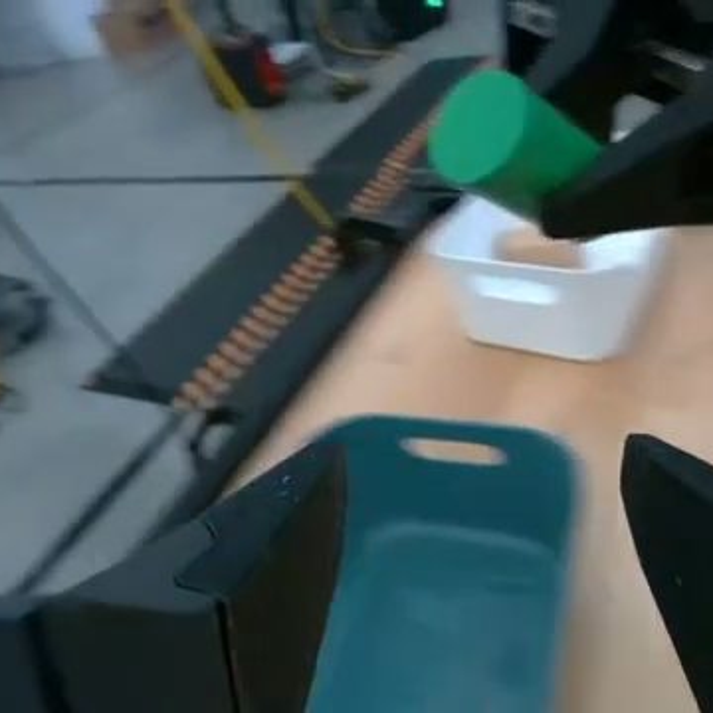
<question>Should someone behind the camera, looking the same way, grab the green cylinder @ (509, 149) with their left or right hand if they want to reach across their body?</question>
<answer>Left.</answer>
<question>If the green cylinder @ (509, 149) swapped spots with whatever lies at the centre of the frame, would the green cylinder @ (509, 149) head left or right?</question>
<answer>Left.</answer>
